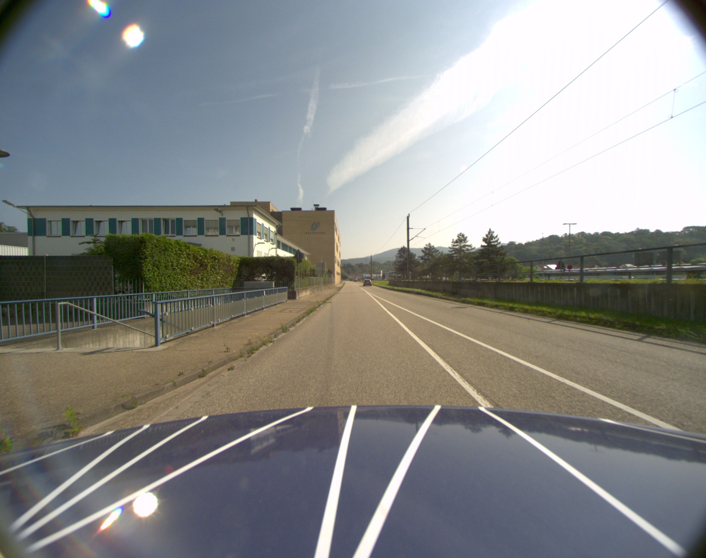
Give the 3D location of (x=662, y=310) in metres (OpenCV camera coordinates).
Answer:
(8.12, 0.76, 6.53)

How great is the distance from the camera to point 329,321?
10212 millimetres

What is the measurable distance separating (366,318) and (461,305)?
22.2ft

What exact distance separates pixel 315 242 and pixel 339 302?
146 feet

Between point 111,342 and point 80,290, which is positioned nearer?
point 111,342

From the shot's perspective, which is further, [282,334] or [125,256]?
[125,256]

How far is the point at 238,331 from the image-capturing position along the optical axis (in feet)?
25.8

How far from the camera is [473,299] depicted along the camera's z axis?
14547 mm

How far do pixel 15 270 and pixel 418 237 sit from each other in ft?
111

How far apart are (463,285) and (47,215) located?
36942 mm

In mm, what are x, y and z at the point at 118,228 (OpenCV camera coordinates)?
(-21944, -4964, 23061)

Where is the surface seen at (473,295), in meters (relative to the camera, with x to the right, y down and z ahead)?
(7.72, 0.88, 16.11)

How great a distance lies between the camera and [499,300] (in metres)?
13.2

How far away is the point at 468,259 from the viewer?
57.6 metres

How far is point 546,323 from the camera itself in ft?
27.3

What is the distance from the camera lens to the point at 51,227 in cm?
2307

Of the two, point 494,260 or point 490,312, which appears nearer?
point 490,312

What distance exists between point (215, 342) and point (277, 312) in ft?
18.7

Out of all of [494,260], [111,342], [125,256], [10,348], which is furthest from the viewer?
[494,260]

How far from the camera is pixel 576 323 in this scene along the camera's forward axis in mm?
7725

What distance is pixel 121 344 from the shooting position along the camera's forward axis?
26.7 ft

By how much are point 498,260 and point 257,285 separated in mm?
40973

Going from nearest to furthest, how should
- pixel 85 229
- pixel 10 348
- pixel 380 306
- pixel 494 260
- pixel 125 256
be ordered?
pixel 10 348
pixel 125 256
pixel 380 306
pixel 85 229
pixel 494 260
